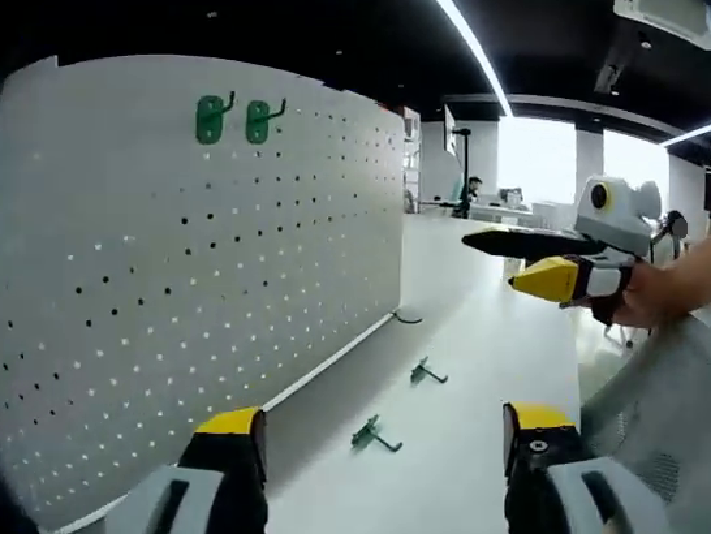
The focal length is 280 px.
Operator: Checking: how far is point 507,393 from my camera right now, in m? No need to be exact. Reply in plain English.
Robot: In this image, the depth of point 507,393 is roughly 0.29 metres.
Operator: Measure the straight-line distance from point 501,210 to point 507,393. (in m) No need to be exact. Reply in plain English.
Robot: In the real scene, point 501,210 and point 507,393 are separated by 3.29 metres, point to point.
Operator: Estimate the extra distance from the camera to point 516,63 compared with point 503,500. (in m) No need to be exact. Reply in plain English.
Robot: Seen from the camera, point 516,63 lies further off than point 503,500 by about 2.41 metres.
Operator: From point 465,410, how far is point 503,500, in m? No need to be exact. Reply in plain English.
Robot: A string stretched from point 465,410 to point 503,500 would measure 0.13 metres.
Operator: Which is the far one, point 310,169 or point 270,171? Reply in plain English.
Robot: Of point 310,169 and point 270,171, the more remote from the camera is point 310,169.
